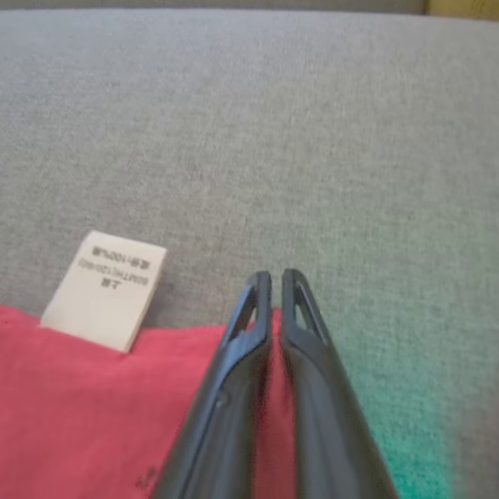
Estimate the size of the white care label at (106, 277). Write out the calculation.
Physical size ≈ 3.2 cm
Edge pixels: (86, 340), (120, 237)
Size in pixels = √((120 - 86)² + (340 - 237)²) = 108 px
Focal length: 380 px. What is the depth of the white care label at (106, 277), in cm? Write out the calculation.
Depth = focal length · physical size / size in pixels = 380 · 3.2 / 108 = 11.3 cm
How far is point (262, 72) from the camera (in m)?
0.18
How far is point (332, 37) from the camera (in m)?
0.19
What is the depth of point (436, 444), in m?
0.10
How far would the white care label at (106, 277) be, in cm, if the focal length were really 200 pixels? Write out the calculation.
Depth = focal length · physical size / size in pixels = 200 · 3.2 / 108 = 5.9 cm
